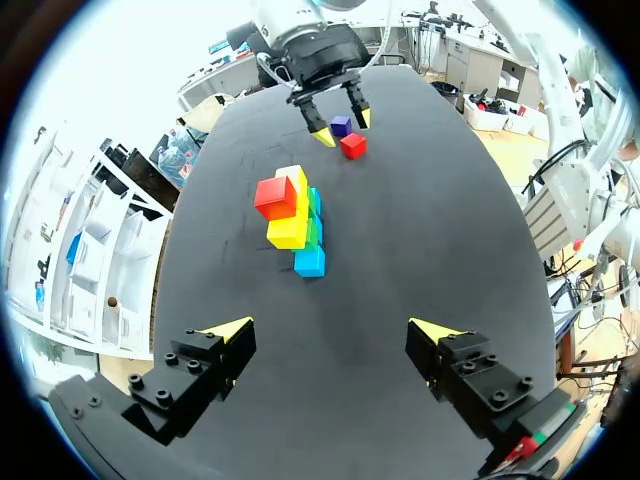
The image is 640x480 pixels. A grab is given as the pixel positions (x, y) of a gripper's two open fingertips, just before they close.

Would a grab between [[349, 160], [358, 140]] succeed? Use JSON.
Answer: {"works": true}

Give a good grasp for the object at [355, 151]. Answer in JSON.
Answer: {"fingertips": [[343, 158], [367, 143]]}

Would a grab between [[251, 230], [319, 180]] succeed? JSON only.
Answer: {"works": true}

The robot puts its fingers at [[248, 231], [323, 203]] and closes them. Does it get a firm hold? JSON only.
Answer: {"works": true}

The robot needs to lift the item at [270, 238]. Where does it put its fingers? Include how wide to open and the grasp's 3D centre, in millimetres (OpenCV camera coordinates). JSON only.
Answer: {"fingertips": [[254, 216], [316, 185]], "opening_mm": 74, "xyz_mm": [-47, -45, 213]}

